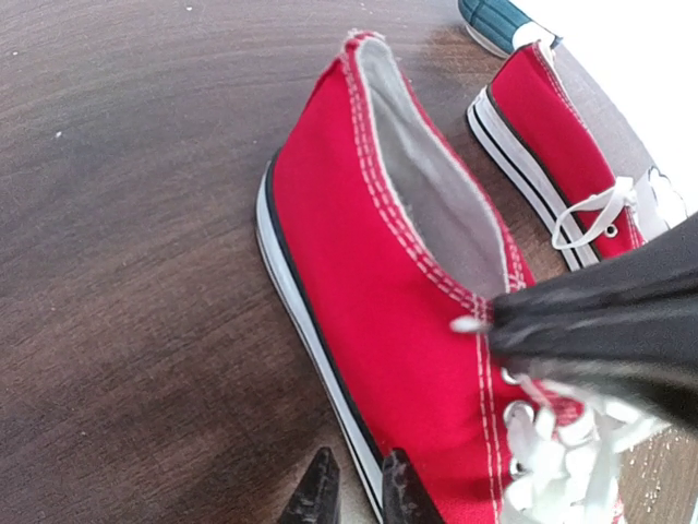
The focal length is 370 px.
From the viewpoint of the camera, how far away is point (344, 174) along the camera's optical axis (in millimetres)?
98

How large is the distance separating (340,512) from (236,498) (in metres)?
0.037

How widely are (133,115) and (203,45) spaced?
2.60 inches

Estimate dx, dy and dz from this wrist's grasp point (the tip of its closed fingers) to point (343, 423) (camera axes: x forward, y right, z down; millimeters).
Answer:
(26, -6, -2)

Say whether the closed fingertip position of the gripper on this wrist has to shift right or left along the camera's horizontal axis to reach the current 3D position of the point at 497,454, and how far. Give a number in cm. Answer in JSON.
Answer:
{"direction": "right", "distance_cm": 3.5}

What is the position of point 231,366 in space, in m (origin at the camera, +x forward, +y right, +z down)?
(0.117, -0.043, 0.032)

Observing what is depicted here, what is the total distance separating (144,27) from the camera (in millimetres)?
156

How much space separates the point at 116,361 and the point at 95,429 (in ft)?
0.079

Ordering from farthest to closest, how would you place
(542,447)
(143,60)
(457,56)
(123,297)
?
1. (457,56)
2. (143,60)
3. (123,297)
4. (542,447)

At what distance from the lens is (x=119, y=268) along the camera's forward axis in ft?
0.369

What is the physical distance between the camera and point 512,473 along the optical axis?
0.080m

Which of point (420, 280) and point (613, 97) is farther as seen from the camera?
point (613, 97)

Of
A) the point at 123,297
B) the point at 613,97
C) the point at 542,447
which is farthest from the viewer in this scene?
the point at 613,97

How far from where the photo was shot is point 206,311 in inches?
4.76

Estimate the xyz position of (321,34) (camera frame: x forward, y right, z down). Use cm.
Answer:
(20.8, -2.5, -15.9)

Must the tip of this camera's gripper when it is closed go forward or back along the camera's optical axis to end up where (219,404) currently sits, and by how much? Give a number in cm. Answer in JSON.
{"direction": "forward", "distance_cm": 1.8}

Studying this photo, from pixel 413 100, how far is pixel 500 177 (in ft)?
0.452

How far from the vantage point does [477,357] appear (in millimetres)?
82

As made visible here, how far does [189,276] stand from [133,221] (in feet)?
0.106

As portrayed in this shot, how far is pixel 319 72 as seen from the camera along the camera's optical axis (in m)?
0.191

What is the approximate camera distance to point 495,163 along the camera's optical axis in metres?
0.223

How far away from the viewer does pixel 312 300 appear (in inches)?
4.45

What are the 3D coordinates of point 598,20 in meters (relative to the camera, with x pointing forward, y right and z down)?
(0.461, 0.438, -0.461)

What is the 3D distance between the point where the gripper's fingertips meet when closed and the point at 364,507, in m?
0.039

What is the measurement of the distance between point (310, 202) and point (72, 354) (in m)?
0.096

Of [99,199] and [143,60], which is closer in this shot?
[99,199]

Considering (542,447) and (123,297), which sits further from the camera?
(123,297)
